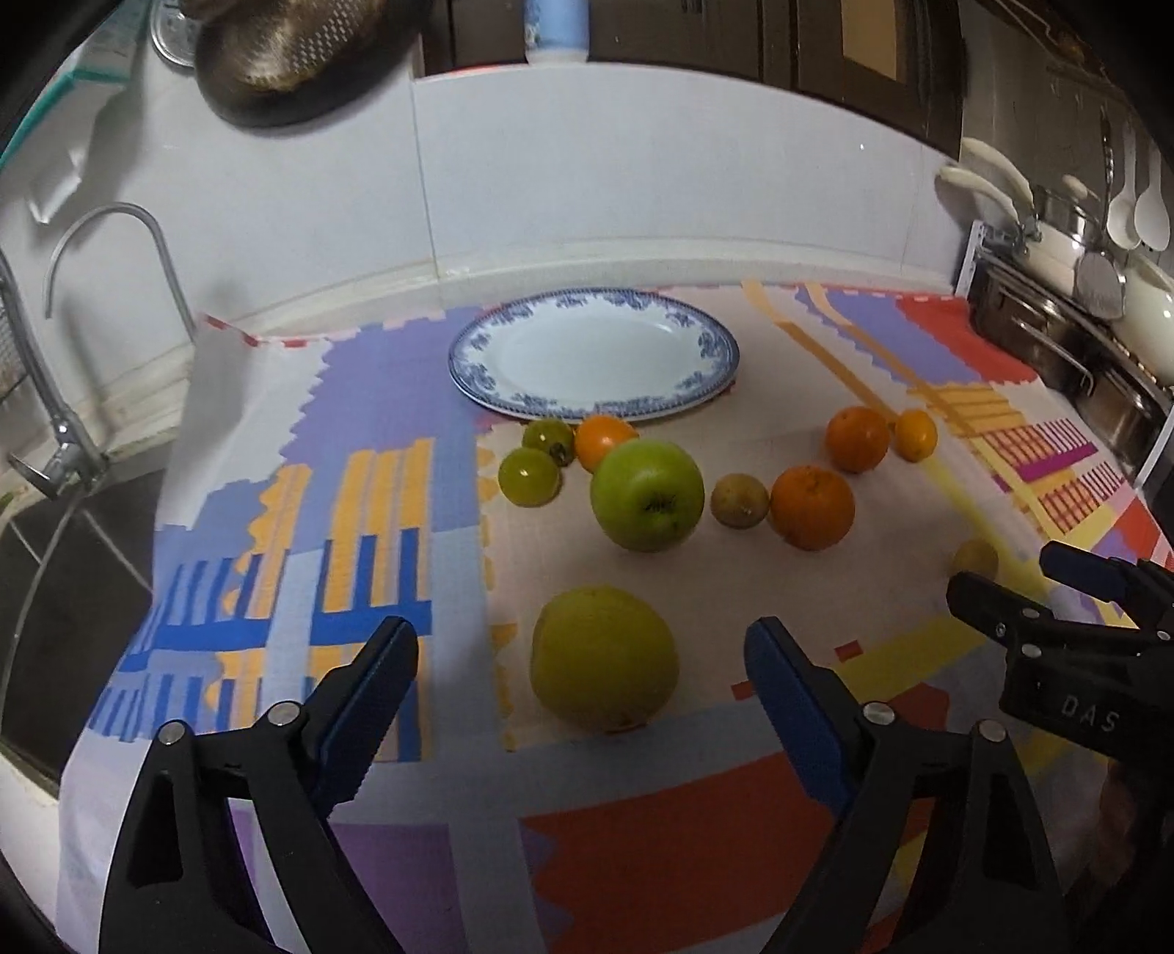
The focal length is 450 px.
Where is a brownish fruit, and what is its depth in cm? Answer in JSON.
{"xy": [740, 500], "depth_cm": 19.9}
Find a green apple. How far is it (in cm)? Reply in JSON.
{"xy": [647, 494], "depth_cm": 17.8}
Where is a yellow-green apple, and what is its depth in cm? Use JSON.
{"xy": [602, 658], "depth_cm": 12.3}
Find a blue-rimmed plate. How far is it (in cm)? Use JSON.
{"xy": [592, 352], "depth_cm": 33.4}
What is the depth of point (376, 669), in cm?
8.2
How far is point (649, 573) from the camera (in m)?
0.196
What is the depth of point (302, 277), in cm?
34.2
